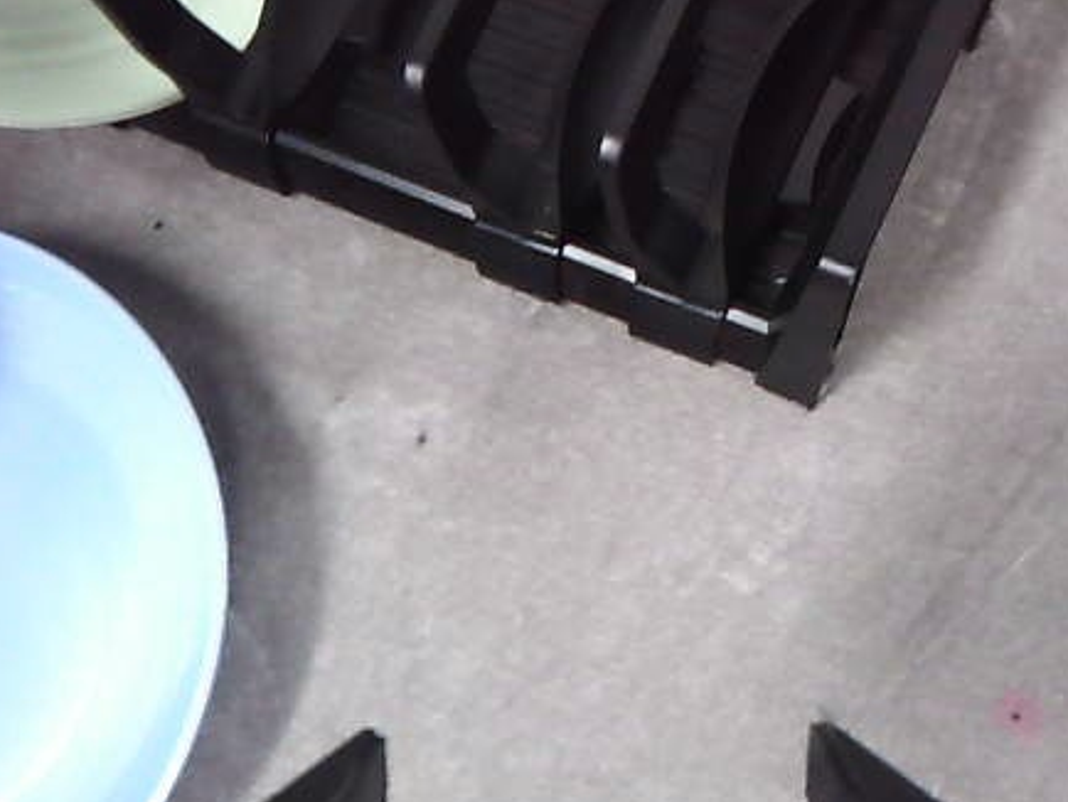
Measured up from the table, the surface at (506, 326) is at 0.0 centimeters.
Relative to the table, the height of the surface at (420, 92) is 7.3 centimeters.
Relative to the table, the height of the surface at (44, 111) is 5.0 centimeters.
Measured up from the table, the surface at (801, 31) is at 2.3 centimeters.
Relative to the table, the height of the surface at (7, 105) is 5.5 centimeters.
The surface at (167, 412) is 1.8 centimeters above the table.
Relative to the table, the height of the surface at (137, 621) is 0.0 centimeters.
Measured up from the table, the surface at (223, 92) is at 3.1 centimeters.
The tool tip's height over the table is 14.4 centimeters.
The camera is 27.0 centimeters above the table.
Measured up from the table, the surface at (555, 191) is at 2.7 centimeters.
